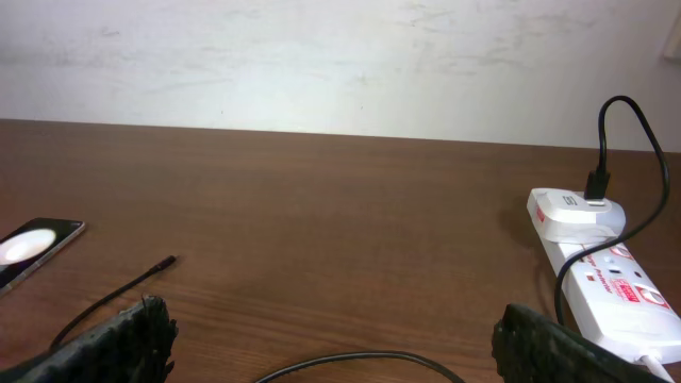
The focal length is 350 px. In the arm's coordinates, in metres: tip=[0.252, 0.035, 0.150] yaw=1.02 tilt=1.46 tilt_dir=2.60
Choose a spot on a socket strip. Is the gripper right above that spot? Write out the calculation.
Socket strip: pixel (601, 265)
Where the gripper would land: below the picture
Error right in the picture ≈ 0.225 m
Error up in the picture ≈ 0.161 m
Picture right, in the arm's axes = (cos(yaw), sin(yaw)) = (cos(1.02), sin(1.02)) = (0.523, 0.852)
Picture up, in the arm's axes = (-sin(yaw), cos(yaw)) = (-0.852, 0.523)
Move = error right · picture right + error up · picture up = 0.225 · (0.523, 0.852) + 0.161 · (-0.852, 0.523) = (-0.019, 0.276) m
Goal = tip + move = (0.252, 0.035) + (-0.019, 0.276) = (0.233, 0.311) m
Distance to move = √((-0.019)² + 0.276²) = 0.277 m
Lined up (within 0.02 m)? 0.277 ≥ 0.02, so no
